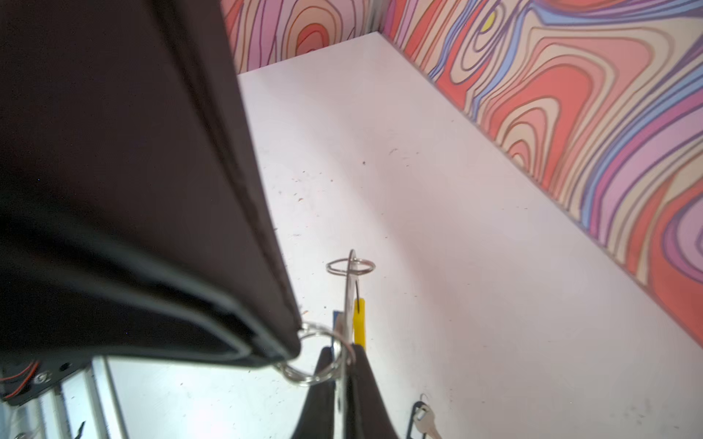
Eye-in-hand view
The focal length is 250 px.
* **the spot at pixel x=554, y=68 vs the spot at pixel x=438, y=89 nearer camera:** the spot at pixel x=554, y=68
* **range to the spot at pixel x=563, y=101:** 430 millimetres
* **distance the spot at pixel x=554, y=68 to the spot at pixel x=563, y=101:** 55 millimetres
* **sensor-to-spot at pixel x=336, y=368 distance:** 78 millimetres
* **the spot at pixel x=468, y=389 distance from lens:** 320 millimetres
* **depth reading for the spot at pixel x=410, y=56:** 633 millimetres
